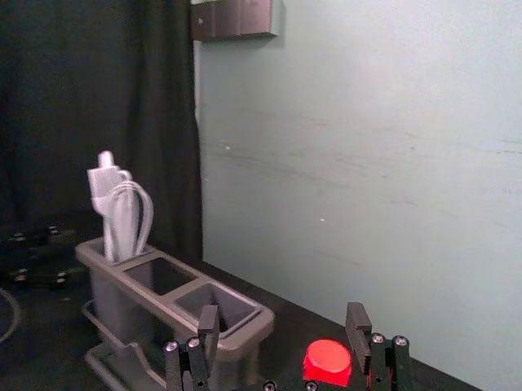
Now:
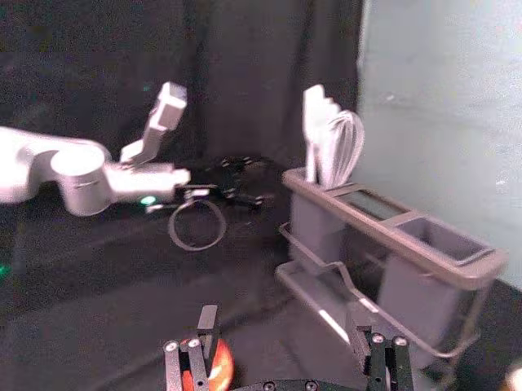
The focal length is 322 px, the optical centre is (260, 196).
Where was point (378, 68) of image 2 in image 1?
[214, 120]
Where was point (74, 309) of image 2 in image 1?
out of view
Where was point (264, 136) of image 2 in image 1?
hidden
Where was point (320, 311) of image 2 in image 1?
out of view
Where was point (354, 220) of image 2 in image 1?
[137, 297]
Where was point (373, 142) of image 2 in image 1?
[219, 190]
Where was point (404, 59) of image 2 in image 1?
[234, 113]
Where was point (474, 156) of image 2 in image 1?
[299, 198]
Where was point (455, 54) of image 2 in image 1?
[272, 111]
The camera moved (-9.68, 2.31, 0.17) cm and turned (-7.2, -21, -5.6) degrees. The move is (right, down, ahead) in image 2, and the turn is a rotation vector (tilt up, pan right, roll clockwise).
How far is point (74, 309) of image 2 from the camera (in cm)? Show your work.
Same point in image 1: out of view, so can't triangulate
Depth ≈ 41.1 cm
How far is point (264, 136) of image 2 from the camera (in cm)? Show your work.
Same point in image 1: hidden, so can't triangulate
Depth ≈ 99.2 cm
